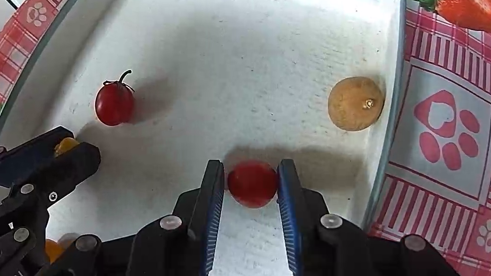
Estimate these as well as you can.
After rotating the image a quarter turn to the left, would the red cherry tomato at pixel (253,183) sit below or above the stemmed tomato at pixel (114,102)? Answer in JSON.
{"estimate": "above"}
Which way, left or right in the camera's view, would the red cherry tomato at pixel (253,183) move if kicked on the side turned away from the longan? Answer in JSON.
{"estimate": "right"}
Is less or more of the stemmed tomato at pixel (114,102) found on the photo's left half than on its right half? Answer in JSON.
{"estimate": "more"}
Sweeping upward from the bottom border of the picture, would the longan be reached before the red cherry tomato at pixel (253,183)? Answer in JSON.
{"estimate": "no"}
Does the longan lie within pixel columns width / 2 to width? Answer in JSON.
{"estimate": "yes"}
